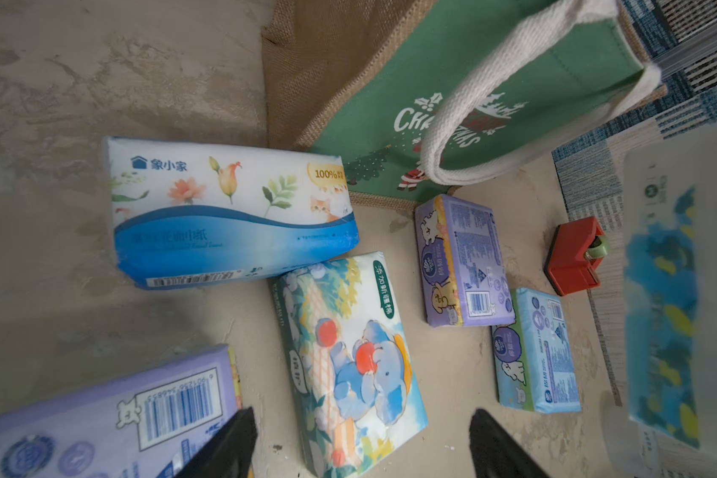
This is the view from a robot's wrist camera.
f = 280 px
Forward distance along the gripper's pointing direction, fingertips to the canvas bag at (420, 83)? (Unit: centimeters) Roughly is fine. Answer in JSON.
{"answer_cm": 14}
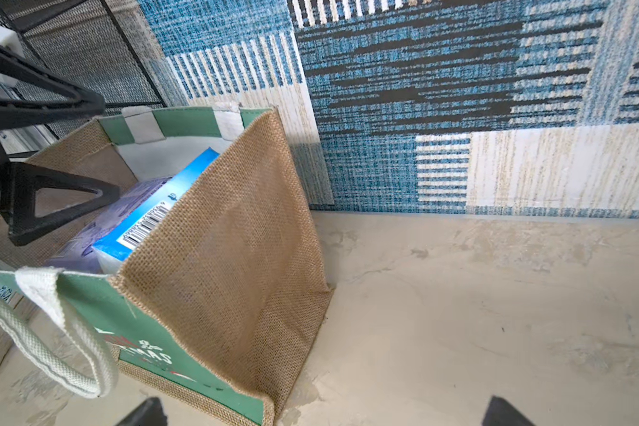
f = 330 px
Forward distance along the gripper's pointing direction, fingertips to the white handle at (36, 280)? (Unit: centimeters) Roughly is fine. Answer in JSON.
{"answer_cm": 9}
